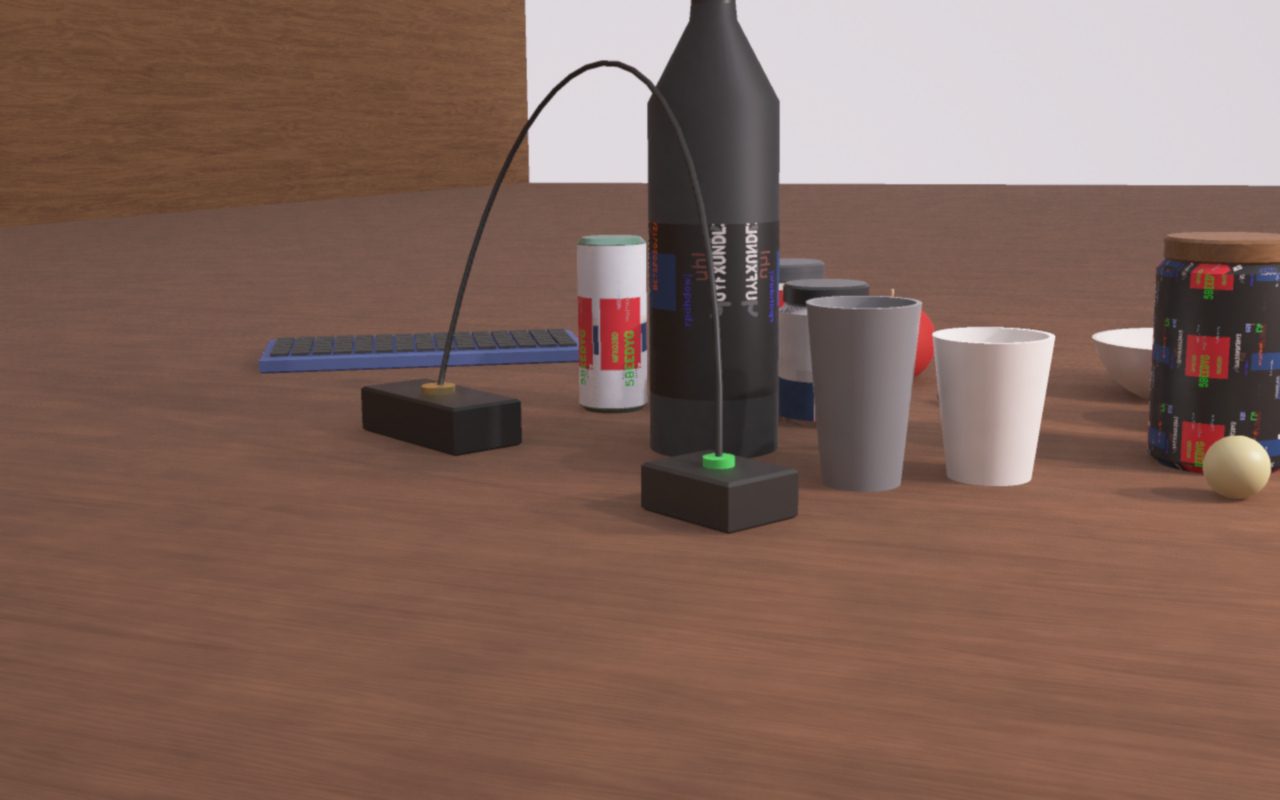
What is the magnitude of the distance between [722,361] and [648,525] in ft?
0.600

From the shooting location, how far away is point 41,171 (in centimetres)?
365.1

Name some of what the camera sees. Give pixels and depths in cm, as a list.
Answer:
- can (612,323): 114.4 cm
- keyboard (418,350): 139.6 cm

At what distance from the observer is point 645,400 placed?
1.173m

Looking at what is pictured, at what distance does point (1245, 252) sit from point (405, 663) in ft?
1.897

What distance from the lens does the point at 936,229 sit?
3144mm

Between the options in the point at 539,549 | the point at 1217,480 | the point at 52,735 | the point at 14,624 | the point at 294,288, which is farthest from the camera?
the point at 294,288

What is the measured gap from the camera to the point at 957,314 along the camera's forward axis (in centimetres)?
174.1

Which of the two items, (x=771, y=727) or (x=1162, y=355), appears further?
(x=1162, y=355)

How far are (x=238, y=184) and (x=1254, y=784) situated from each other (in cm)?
416.9

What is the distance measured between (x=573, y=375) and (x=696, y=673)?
2.459 feet

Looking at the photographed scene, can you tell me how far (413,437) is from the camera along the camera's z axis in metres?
1.050

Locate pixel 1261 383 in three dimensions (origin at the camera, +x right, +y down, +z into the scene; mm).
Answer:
(379, -10, 919)

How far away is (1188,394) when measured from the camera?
0.934 m

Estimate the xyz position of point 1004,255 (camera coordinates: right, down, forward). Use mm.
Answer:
(607, -241, 2509)

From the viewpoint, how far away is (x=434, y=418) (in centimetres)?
102.5

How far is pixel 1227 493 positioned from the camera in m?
0.870

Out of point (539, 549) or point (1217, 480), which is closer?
point (539, 549)
